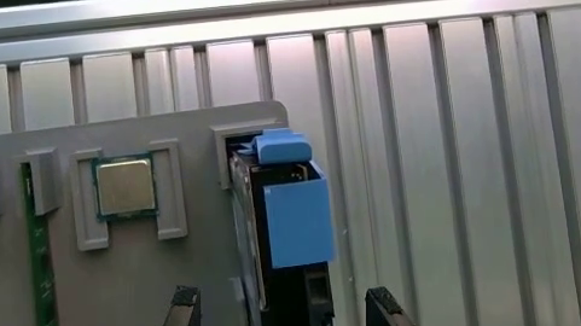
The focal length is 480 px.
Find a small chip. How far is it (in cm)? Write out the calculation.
Position in the image: (123, 179)
Opposite edges: (122, 158), (128, 216)
Size in the image = √((128 - 122)² + (216 - 158)²) = 58 px
Real size ≈ 3.4 cm
Depth = focal length × real size / size in the image = 480 × 3.4 / 58 = 28.1 cm
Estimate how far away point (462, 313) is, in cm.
31.1
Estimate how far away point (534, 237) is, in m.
0.317
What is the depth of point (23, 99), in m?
0.298
